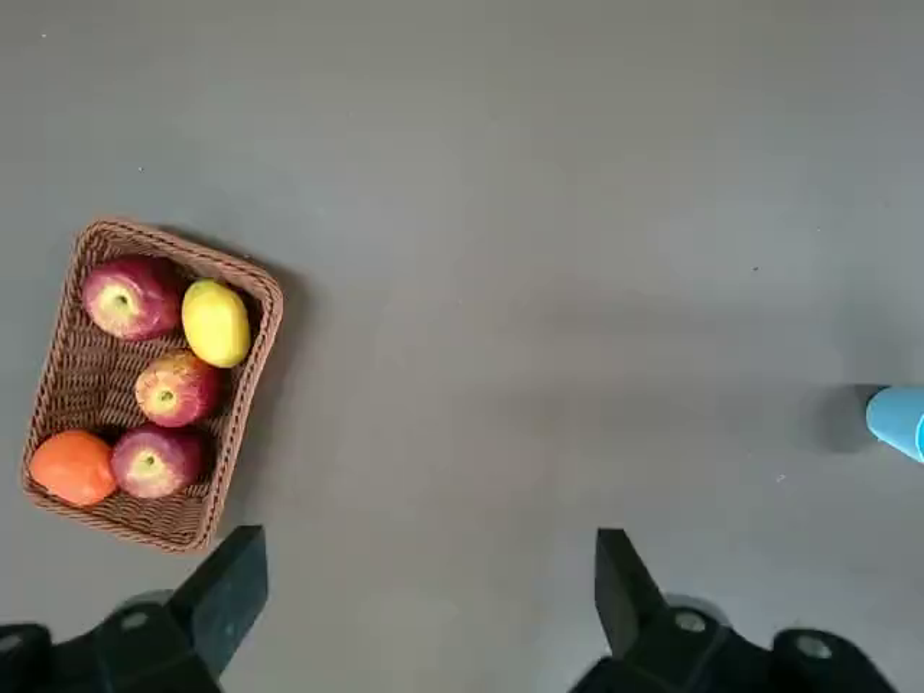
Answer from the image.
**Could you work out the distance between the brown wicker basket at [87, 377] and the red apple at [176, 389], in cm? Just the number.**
11.9

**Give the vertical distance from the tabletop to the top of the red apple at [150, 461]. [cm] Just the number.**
7.6

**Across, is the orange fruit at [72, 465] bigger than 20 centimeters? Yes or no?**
no

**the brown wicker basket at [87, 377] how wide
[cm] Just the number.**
19.5

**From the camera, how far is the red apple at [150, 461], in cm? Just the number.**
52.5

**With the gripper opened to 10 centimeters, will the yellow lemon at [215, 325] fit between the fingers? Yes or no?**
yes

